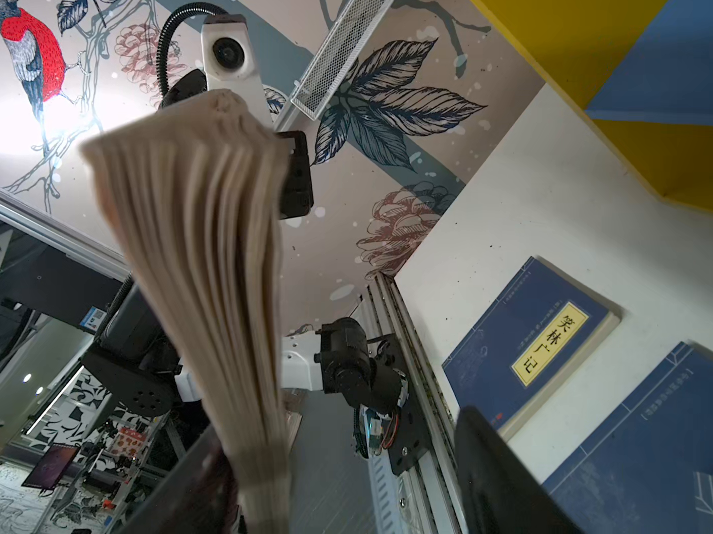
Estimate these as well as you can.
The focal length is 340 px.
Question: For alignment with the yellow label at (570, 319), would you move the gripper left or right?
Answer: right

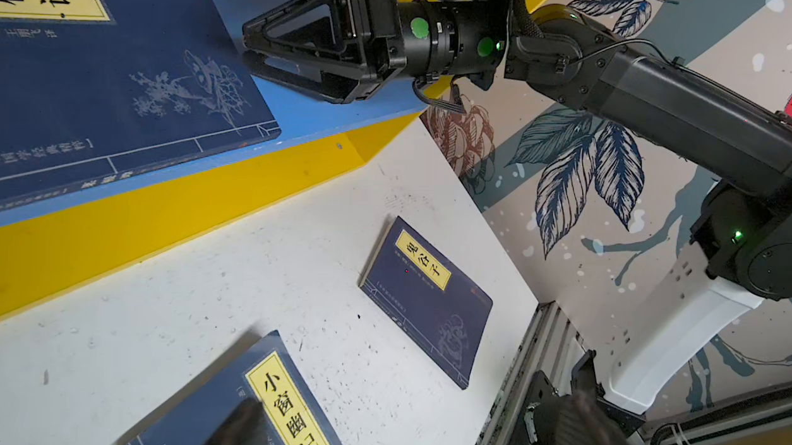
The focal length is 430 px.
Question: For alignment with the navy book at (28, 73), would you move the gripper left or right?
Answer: left

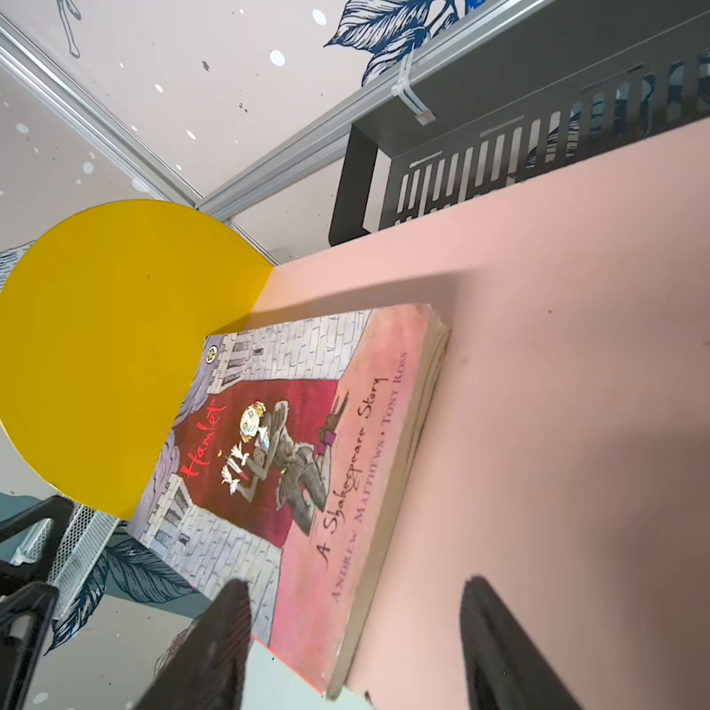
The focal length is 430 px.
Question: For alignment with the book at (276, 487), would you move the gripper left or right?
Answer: left

